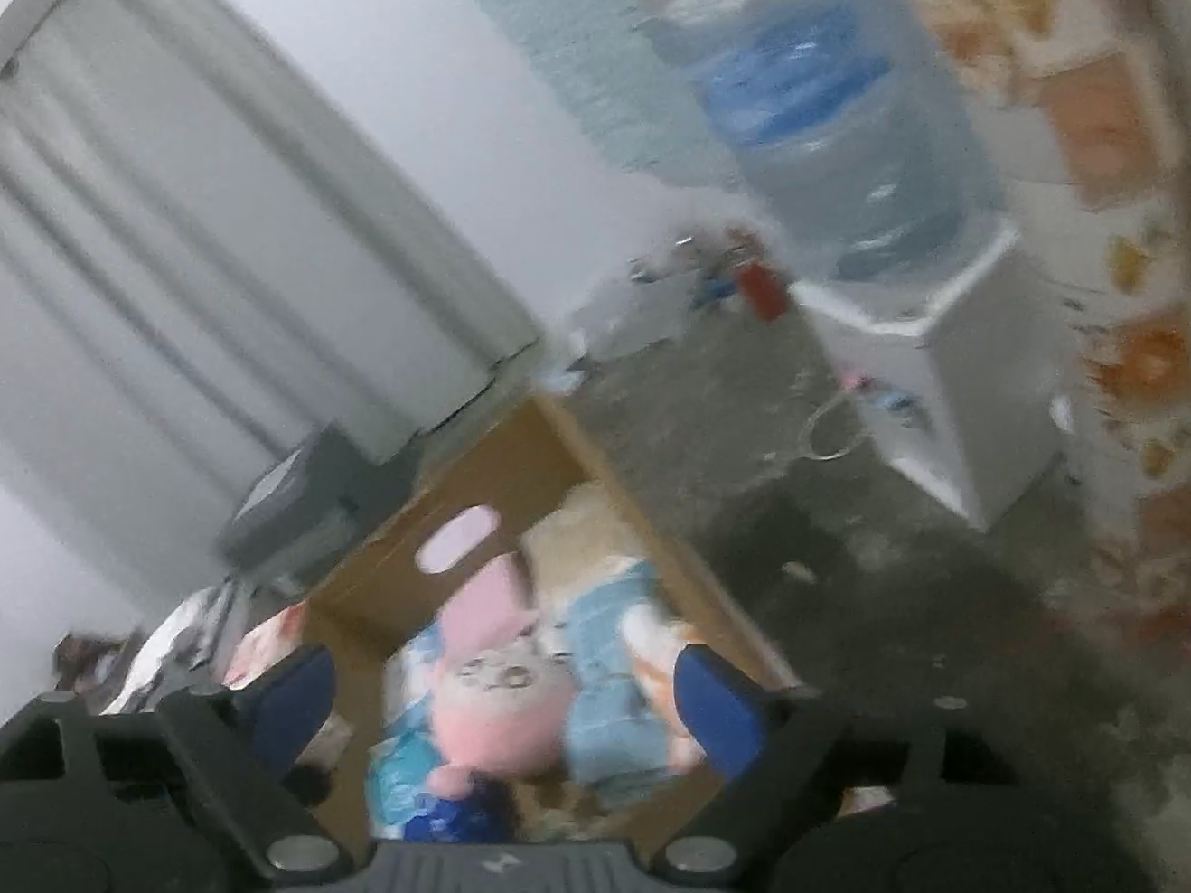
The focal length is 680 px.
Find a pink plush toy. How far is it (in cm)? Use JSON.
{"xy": [500, 706], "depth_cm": 37.7}
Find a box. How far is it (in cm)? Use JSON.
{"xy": [525, 465], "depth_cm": 55.3}
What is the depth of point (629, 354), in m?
1.839
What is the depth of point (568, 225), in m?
2.011
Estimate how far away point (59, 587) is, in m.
2.860
